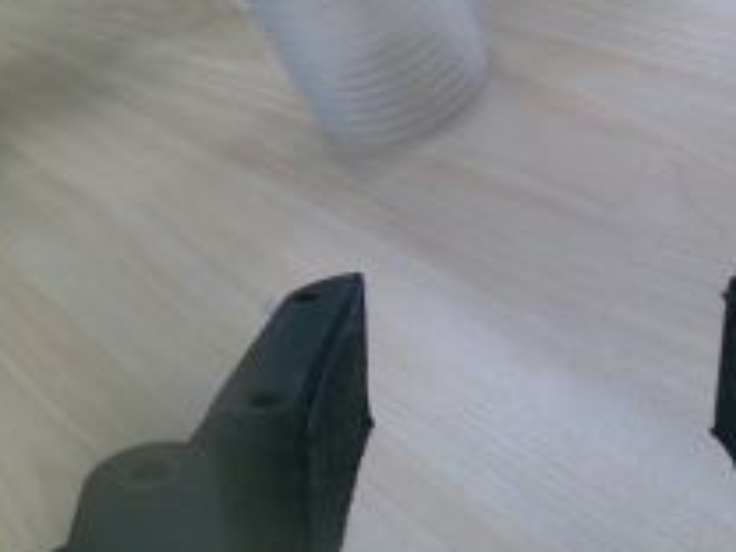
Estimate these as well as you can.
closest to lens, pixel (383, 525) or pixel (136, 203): pixel (383, 525)
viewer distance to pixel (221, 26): 383mm
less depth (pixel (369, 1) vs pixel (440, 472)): pixel (440, 472)
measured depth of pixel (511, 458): 184mm
